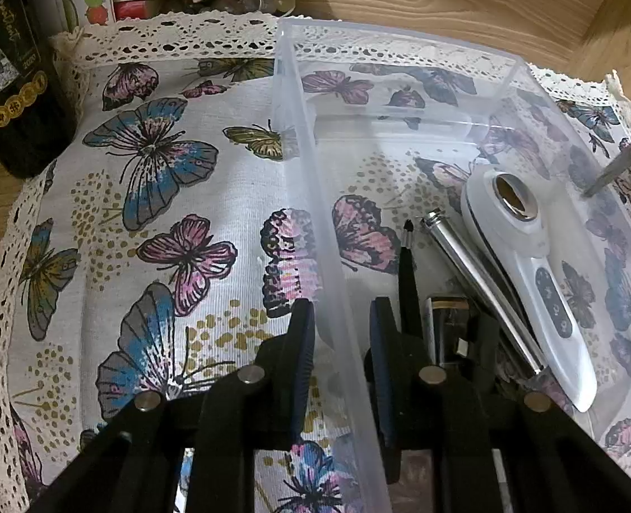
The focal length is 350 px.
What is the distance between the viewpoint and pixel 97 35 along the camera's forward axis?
16.7cm

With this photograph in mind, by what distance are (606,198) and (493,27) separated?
309 millimetres

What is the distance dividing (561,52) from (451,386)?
51.5 centimetres

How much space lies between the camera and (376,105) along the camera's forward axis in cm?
21.0

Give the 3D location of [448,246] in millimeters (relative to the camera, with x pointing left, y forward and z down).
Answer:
(-67, 166, -5)

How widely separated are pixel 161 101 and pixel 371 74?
0.456 ft

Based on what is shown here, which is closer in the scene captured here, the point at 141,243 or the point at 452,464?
the point at 452,464

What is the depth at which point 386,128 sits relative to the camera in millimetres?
224

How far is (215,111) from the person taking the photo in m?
0.205

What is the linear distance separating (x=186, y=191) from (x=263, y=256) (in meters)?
0.058

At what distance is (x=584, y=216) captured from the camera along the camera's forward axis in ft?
0.496

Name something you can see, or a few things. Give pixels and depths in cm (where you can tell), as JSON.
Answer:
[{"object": "metal tube", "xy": [479, 287], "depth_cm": 15.6}, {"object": "clear bin", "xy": [541, 96]}]

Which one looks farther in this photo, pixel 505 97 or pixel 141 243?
pixel 505 97

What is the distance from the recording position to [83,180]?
0.559ft

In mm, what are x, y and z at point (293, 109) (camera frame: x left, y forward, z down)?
(9, 121, -55)

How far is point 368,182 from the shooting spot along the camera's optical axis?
197 millimetres

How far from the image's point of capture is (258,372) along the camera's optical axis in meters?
0.082

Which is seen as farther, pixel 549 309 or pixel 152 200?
pixel 152 200
